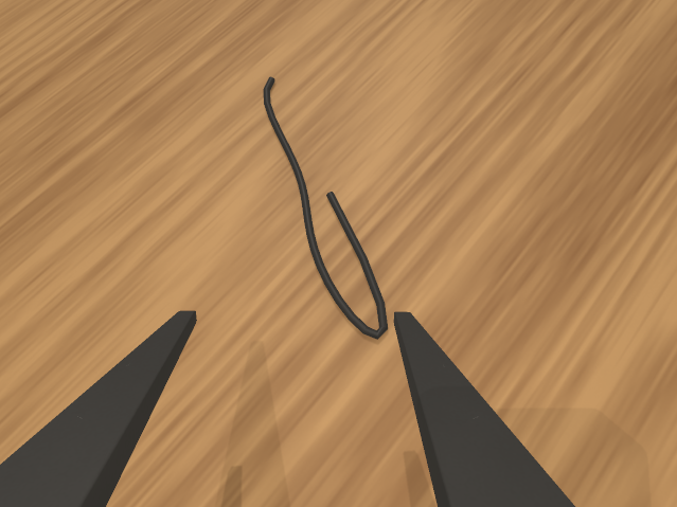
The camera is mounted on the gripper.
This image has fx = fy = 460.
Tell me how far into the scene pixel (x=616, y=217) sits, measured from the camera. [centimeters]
about 21.5 centimeters
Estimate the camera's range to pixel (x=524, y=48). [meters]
about 0.263 meters
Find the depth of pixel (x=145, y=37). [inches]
about 11.5 inches
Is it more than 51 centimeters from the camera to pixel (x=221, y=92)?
no
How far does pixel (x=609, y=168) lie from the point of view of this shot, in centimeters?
about 22.6 centimeters
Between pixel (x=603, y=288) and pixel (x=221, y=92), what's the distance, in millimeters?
about 224 millimeters
